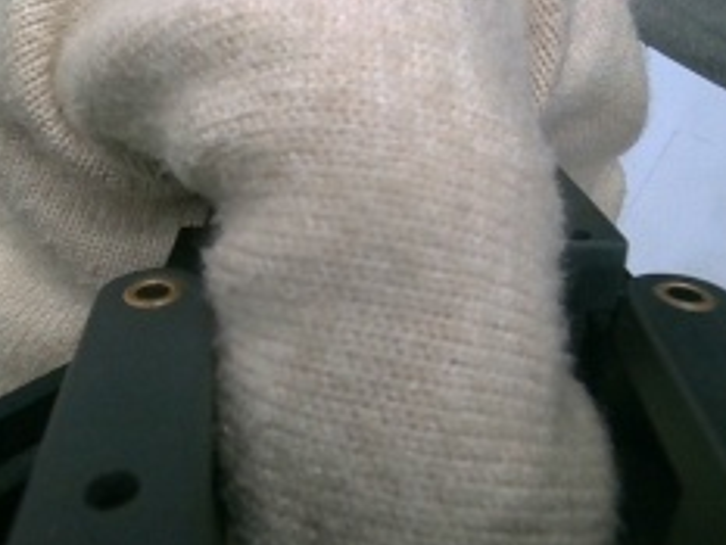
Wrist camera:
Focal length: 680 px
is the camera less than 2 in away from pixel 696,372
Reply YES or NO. NO
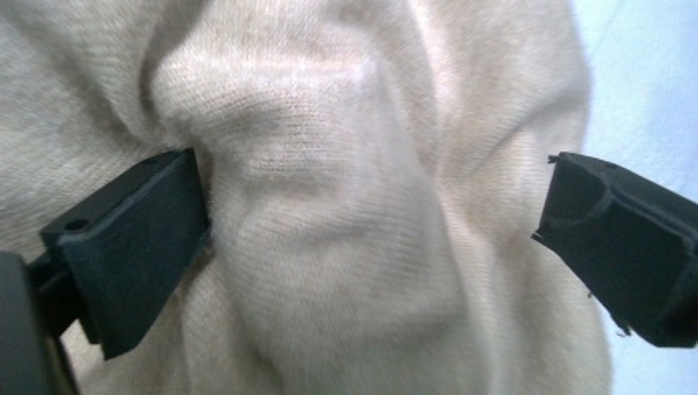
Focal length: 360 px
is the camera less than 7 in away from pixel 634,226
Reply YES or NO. YES
